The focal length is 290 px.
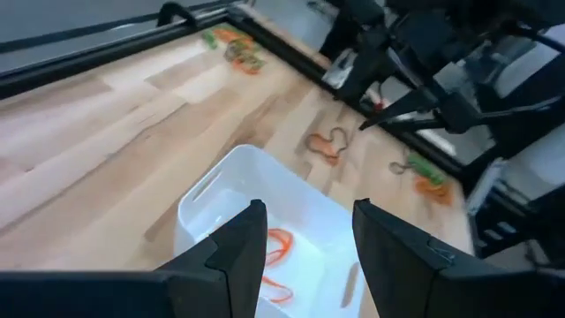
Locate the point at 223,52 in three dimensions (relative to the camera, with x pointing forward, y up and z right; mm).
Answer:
(612, 234, -131)

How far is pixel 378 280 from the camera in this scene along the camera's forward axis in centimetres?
8.4

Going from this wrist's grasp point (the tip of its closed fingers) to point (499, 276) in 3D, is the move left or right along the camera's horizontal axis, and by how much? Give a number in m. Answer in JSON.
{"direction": "right", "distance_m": 0.022}

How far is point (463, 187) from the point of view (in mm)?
712

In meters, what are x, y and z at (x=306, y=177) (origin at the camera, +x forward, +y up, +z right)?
(0.481, -0.026, 0.036)

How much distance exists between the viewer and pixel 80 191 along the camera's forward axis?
11.97 inches

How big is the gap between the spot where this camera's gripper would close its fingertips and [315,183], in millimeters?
373

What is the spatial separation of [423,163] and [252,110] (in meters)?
0.439

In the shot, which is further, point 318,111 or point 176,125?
point 318,111

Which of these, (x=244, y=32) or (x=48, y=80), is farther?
(x=244, y=32)

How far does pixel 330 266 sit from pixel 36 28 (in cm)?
209.1

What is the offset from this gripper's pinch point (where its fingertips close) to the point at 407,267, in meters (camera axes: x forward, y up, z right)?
(-0.041, -0.006, 0.019)

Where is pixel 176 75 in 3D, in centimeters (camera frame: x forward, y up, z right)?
(49.5, 15.0, -18.9)

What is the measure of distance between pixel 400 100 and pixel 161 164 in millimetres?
302

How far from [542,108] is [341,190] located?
463 millimetres

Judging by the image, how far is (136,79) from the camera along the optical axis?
44.7cm

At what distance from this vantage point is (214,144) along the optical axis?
1.421 feet

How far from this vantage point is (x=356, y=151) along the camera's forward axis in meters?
0.600

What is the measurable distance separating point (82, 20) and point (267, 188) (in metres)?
2.128

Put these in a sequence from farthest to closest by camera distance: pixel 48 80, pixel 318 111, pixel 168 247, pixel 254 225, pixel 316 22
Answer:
pixel 316 22, pixel 318 111, pixel 48 80, pixel 168 247, pixel 254 225

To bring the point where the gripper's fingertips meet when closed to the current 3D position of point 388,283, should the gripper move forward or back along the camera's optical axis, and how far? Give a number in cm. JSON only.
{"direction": "back", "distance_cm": 3.2}

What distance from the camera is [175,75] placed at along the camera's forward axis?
0.494 m

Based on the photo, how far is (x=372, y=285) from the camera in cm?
8.8

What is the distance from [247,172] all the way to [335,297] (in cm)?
18.2

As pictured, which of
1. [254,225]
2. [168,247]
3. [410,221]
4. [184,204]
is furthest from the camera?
[410,221]

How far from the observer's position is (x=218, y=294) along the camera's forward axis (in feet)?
0.174

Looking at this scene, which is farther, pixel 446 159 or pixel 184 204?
pixel 446 159
